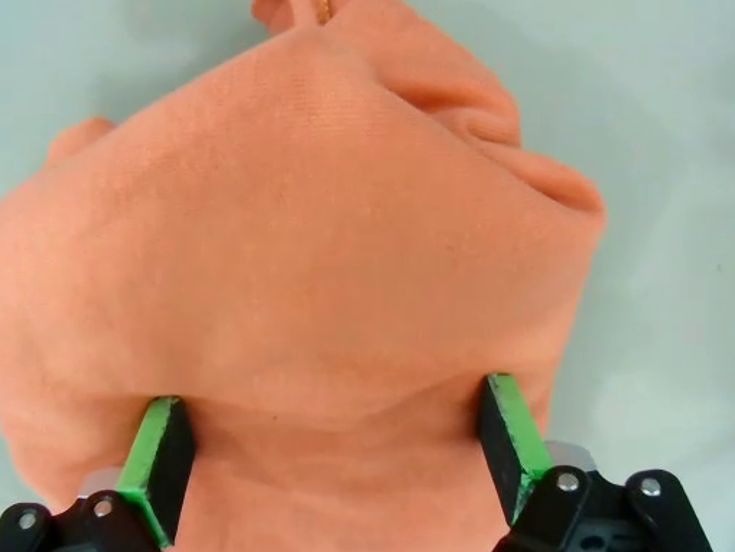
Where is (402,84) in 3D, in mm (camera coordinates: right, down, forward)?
(8, -45, 119)

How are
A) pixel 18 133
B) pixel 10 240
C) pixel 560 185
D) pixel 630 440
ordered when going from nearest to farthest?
pixel 10 240, pixel 560 185, pixel 18 133, pixel 630 440

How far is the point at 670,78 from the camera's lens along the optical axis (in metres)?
0.161

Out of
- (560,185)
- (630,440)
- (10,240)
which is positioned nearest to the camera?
(10,240)

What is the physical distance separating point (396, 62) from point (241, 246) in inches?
2.23

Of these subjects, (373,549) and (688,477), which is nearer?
(373,549)

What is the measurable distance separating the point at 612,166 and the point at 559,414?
10.2 cm

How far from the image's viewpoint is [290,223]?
0.105m

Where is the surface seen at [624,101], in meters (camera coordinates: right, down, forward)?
(0.090, -0.060, 0.162)

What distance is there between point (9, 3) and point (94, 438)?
0.141 meters

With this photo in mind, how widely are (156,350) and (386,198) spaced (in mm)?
61

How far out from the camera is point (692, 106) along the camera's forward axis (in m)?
0.165

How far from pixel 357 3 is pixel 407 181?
5.0 cm

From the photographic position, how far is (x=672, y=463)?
0.226 m

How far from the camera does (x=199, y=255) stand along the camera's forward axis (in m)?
0.104

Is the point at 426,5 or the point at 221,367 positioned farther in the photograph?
the point at 426,5

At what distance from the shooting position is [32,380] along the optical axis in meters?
0.108

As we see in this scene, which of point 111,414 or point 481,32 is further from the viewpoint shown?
point 481,32

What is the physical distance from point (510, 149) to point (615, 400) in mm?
138

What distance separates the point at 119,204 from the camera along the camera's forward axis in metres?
0.097

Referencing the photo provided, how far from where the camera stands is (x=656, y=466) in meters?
0.225

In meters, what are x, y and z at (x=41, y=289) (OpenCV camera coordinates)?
(-0.071, 0.003, 0.099)

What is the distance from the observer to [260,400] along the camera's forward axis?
0.405ft
